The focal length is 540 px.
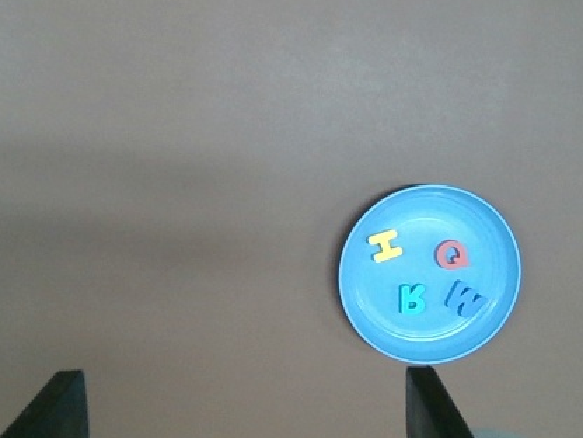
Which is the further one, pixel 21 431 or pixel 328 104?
pixel 328 104

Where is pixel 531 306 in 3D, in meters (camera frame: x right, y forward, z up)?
(0.271, 0.622, -0.098)

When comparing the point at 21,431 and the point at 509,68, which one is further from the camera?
the point at 509,68

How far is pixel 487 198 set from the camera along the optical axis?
59.8 cm

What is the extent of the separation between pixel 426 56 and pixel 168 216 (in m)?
0.33

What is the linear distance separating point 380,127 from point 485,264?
0.19 m

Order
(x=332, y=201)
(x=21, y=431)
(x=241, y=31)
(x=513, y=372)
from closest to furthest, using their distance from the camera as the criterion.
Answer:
(x=21, y=431), (x=241, y=31), (x=332, y=201), (x=513, y=372)

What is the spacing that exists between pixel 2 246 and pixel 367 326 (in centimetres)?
40.9

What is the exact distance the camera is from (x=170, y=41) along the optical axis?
0.56 metres

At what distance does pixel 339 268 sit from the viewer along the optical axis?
58.0 centimetres

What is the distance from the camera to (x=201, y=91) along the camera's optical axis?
1.855 feet

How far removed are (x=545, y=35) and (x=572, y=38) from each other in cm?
2.9

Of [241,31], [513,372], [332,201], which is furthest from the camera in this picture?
[513,372]

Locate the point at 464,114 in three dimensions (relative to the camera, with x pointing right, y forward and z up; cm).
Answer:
(18.7, 58.1, 11.3)

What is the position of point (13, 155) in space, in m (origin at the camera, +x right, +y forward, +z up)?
(-0.298, 0.570, 0.068)

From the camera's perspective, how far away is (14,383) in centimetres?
61.7

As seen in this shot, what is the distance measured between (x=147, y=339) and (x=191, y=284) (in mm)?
80

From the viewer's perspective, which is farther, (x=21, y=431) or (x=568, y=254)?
(x=568, y=254)

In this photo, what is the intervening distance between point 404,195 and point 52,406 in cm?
49.2

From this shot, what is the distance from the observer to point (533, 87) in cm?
57.8

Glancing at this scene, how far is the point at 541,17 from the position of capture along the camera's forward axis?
22.23 inches

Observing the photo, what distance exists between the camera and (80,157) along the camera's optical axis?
1.881 ft

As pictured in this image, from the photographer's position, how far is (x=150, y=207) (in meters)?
0.59
